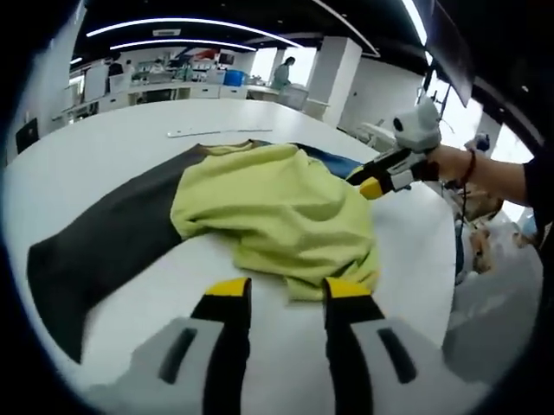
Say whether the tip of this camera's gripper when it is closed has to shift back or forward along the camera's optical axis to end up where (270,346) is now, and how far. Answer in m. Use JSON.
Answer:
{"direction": "back", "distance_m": 0.023}

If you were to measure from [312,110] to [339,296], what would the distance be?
423.5 centimetres

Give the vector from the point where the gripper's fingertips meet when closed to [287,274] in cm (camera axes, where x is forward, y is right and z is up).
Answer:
(1.5, 0.5, -0.7)

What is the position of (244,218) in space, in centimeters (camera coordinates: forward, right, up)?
(16.1, -3.6, -1.4)

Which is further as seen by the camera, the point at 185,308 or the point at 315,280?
the point at 315,280

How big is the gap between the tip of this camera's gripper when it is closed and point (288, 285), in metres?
0.020

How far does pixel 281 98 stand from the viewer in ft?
8.129

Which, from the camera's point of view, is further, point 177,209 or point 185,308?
point 177,209

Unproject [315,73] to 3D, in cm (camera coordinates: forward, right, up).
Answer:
(382.7, 80.1, 337.1)

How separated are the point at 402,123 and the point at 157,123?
0.586 meters

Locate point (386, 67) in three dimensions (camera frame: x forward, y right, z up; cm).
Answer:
(340.9, 282.6, 376.9)

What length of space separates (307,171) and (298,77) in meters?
5.983

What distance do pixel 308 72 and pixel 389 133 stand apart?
3934mm

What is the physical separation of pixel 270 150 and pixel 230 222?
7.70 inches

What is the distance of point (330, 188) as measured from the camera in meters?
0.219

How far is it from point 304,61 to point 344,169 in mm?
6019

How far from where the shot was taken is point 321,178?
0.774 feet

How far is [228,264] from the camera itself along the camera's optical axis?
0.494 ft

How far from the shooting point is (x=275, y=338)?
10.8 centimetres

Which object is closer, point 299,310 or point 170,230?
point 299,310

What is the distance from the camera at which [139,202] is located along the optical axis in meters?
0.164

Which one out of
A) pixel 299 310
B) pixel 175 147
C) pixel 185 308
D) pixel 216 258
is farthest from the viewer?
pixel 175 147

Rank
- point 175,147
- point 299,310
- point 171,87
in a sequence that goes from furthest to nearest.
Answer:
point 171,87
point 175,147
point 299,310

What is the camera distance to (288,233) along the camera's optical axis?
0.485 feet

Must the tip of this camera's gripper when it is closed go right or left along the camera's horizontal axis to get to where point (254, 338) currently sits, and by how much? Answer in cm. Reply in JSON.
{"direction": "left", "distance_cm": 1.9}

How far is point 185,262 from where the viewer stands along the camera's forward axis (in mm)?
138

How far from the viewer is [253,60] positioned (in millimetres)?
5425
